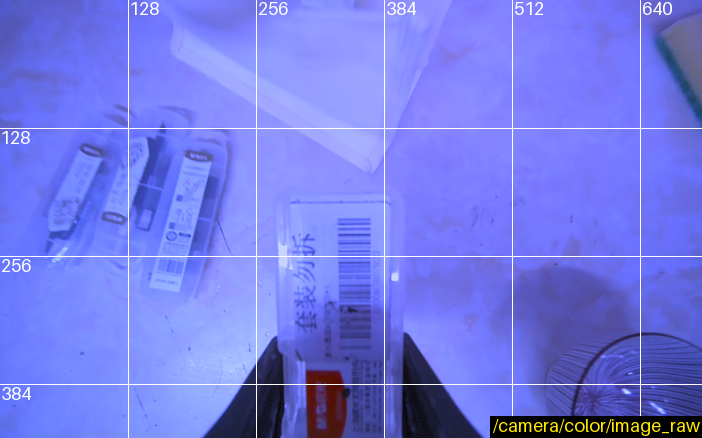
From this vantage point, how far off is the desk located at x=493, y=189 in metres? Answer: I'd say 0.23 m.
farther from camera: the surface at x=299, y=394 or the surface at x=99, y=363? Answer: The surface at x=99, y=363 is the farther one.
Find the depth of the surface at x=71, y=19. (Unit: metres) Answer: The depth is 0.25 m.
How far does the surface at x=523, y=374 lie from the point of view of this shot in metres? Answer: It's about 0.20 m away.
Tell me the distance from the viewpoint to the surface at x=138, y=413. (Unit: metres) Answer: Roughly 0.20 m.
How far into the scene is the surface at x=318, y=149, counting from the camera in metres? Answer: It's about 0.23 m away.
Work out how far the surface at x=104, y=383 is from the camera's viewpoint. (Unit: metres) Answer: The camera is 0.20 m from the surface at x=104, y=383.
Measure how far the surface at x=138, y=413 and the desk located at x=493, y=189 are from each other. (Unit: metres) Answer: About 0.35 m, straight-line.
